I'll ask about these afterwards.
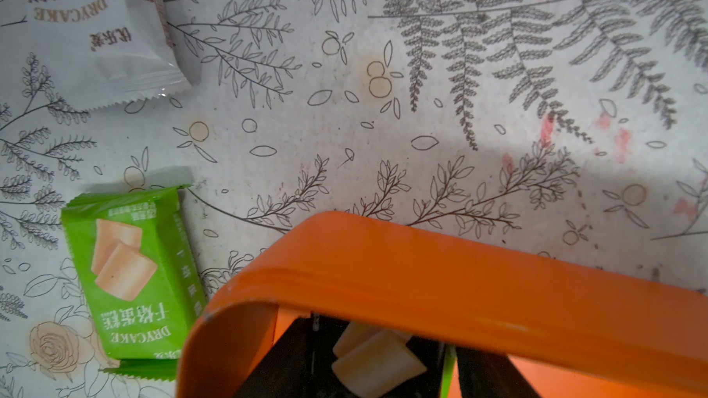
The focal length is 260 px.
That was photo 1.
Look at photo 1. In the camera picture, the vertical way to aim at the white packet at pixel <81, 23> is up.
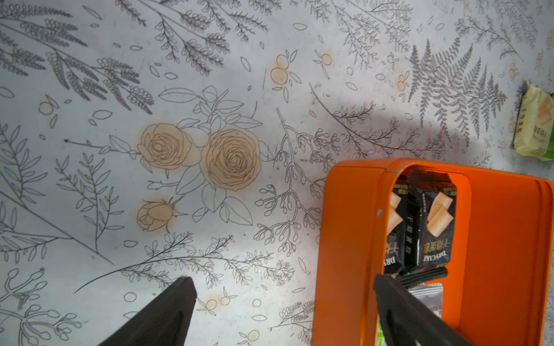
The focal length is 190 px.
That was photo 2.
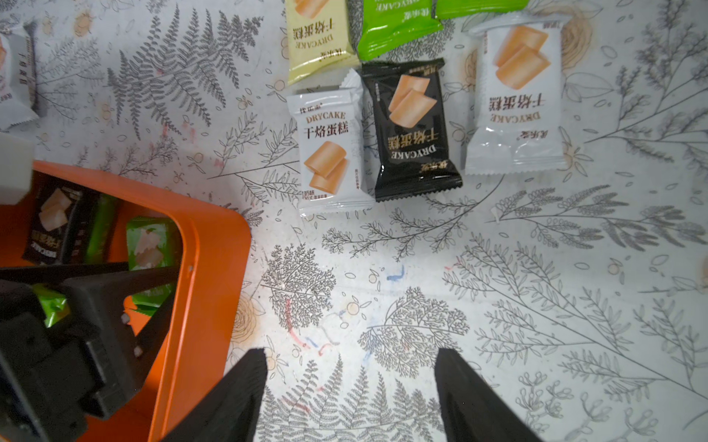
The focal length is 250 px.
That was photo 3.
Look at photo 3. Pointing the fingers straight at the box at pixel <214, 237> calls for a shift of 9.0 cm left and 0.7 cm up.
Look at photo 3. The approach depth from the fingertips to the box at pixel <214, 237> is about 7.6 cm.
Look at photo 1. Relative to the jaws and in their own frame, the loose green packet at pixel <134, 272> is 9.8 cm left, 0.9 cm up and 1.6 cm forward.
